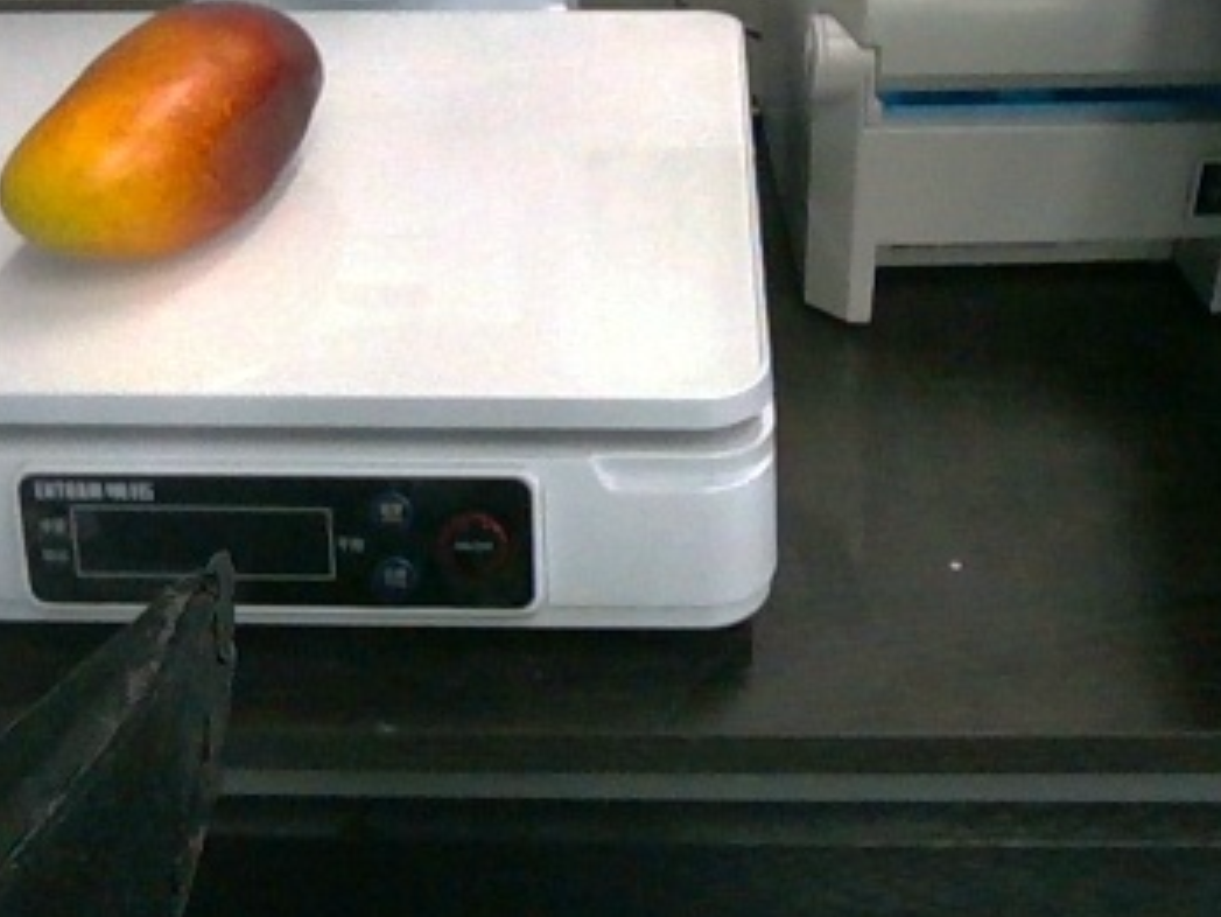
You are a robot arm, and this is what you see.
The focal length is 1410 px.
(1) Teleop here, how wide is the mango so I can set the jaws?
A. 83 millimeters
B. 58 millimeters
C. 118 millimeters
D. 169 millimeters
Solution: B.
